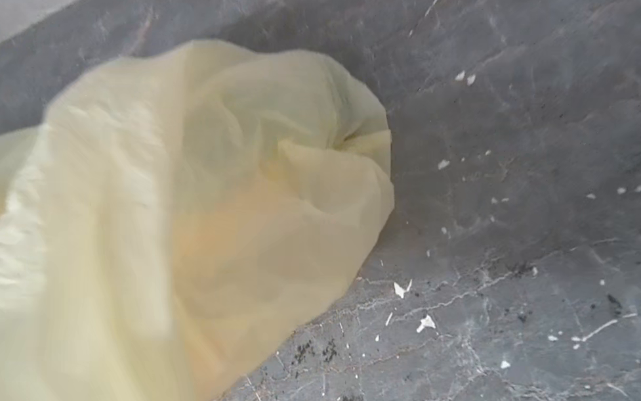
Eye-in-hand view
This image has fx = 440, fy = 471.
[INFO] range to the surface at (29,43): 57.2 centimeters.
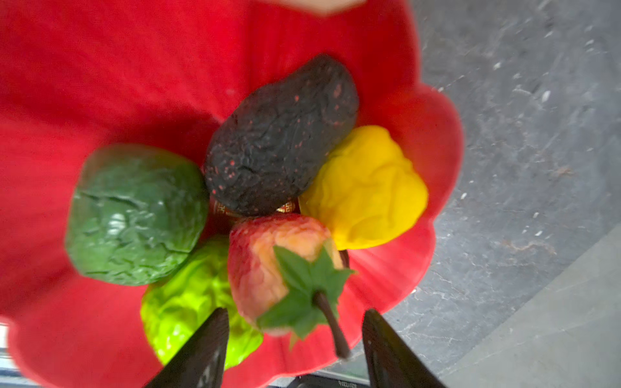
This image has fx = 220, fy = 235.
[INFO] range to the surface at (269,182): 9.9 centimeters.
